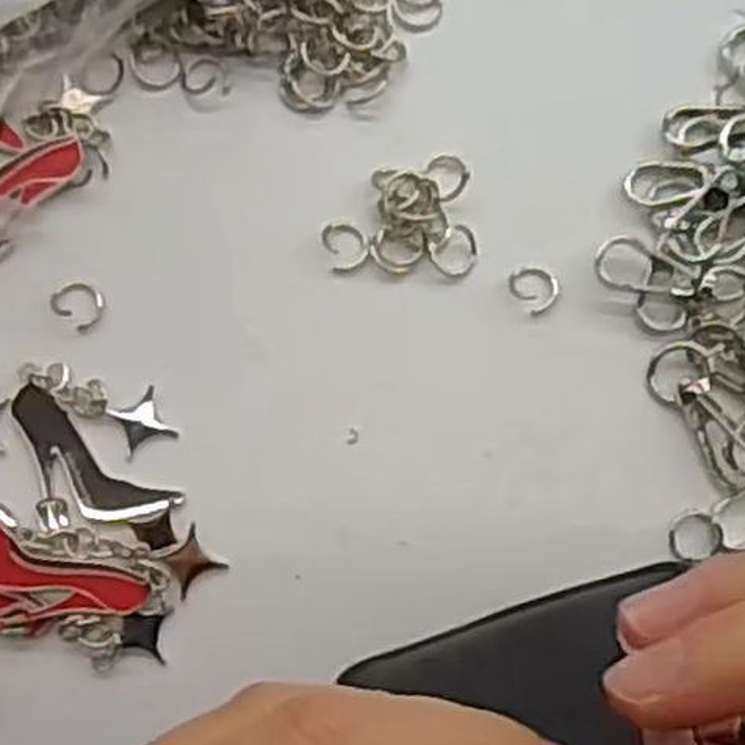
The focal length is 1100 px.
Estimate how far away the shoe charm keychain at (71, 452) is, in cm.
26.7
